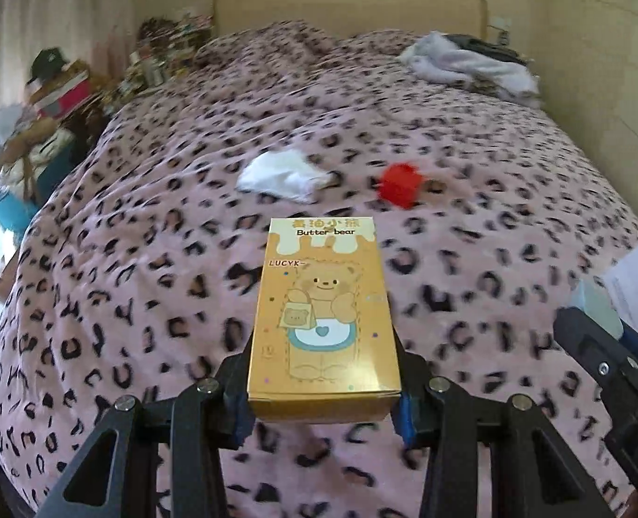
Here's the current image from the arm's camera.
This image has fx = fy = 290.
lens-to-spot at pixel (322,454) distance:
210 millimeters.
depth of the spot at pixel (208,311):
288 millimeters.
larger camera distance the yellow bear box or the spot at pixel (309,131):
The spot at pixel (309,131).
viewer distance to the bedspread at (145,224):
376 millimeters.
